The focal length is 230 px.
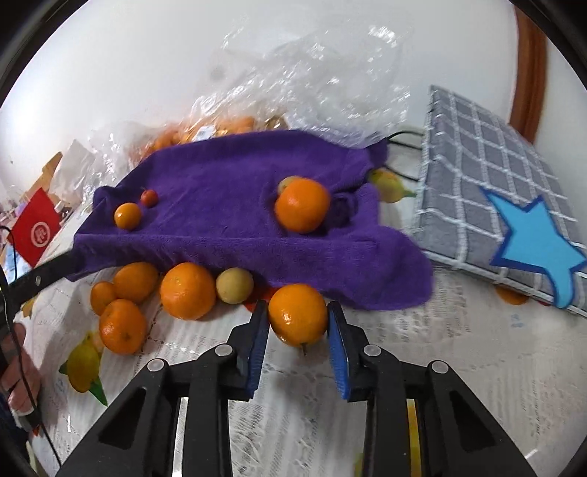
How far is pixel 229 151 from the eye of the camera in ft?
0.974

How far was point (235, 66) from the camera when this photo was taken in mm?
335

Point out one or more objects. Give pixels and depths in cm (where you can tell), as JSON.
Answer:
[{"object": "yellowish fruit", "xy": [234, 285], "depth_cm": 13.6}, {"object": "purple towel", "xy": [220, 205], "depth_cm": 22.1}, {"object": "tablecloth", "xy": [423, 360]}, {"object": "big orange", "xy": [303, 205], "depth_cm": 15.7}, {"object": "small orange", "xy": [127, 216], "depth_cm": 20.4}, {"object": "tiny red fruit", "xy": [148, 198], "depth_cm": 23.9}]

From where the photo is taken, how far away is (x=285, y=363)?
0.375ft

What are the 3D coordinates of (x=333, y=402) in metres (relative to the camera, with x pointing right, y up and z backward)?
(0.021, -0.085, -0.095)

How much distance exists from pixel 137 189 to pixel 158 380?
31.4 cm

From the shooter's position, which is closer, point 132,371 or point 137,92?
point 132,371

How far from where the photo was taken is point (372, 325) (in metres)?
0.124

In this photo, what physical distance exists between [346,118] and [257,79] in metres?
0.209

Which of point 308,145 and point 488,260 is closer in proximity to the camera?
point 488,260

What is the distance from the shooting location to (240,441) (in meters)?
0.082

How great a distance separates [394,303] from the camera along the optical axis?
12.4cm

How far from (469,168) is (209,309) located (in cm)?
28.4

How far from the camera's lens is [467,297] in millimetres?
120

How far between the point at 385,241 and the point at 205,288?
111 mm

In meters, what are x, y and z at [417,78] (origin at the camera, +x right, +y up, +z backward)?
(0.231, 0.306, -0.304)

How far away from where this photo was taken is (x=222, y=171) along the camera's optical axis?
0.278 metres

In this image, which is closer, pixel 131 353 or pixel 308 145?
pixel 131 353
